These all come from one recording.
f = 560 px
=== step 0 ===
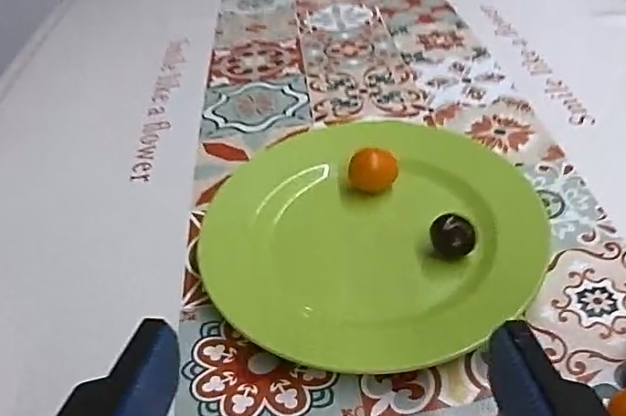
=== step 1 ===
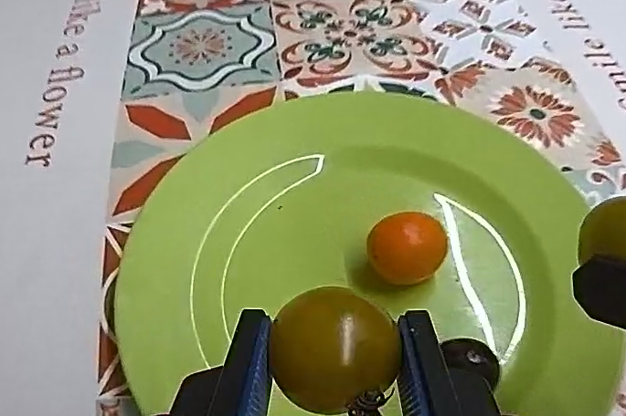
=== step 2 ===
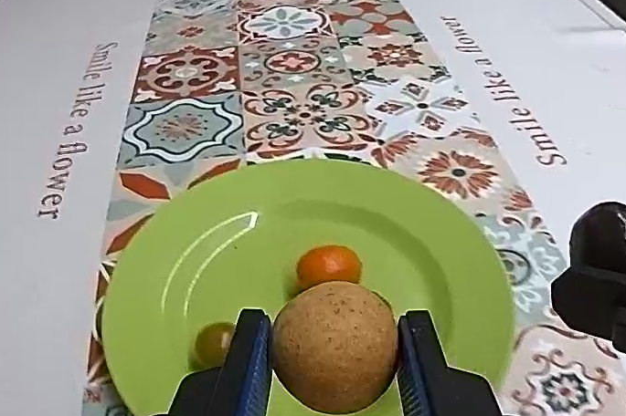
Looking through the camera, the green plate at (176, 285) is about 30.6cm away.
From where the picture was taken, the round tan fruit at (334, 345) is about 10.8cm away.
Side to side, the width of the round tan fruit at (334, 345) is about 2.6cm.
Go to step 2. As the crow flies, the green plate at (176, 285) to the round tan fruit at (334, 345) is 21.8cm.
